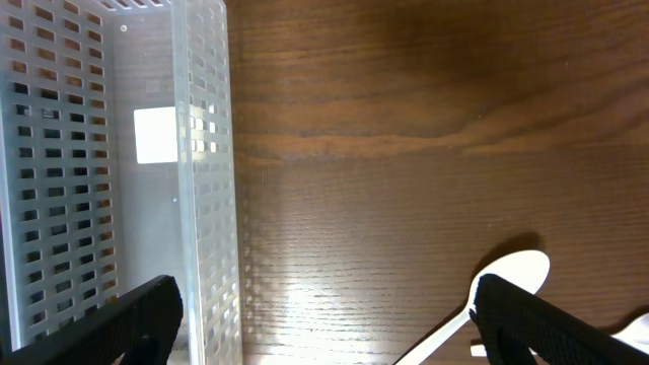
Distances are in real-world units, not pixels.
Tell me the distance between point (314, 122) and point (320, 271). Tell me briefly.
Best guess: 12.1 centimetres.

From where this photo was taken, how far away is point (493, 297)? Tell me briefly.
About 8.6 centimetres.

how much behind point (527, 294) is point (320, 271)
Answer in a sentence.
My estimate is 19.1 centimetres.

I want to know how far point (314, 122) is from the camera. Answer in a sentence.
That's 26.2 centimetres.

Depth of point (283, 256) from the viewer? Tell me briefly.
Around 27.2 centimetres.

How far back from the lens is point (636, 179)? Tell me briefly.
Estimated at 23.5 centimetres.

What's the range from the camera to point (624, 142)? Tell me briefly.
Roughly 23.5 centimetres.

